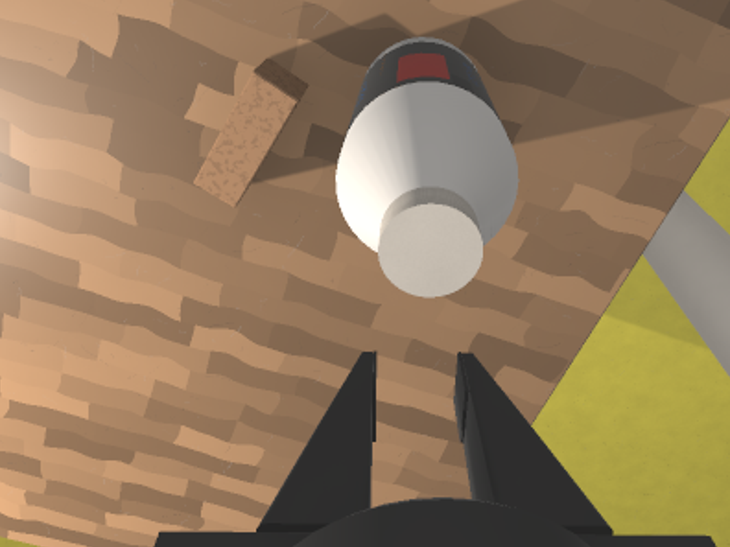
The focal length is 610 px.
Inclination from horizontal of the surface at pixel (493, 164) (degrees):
60
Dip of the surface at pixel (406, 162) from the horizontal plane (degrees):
60
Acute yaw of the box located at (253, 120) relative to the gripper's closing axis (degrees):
57
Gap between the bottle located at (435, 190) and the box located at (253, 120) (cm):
2.7
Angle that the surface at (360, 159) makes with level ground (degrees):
60
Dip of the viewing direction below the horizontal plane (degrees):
61
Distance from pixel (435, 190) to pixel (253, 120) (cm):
15.2
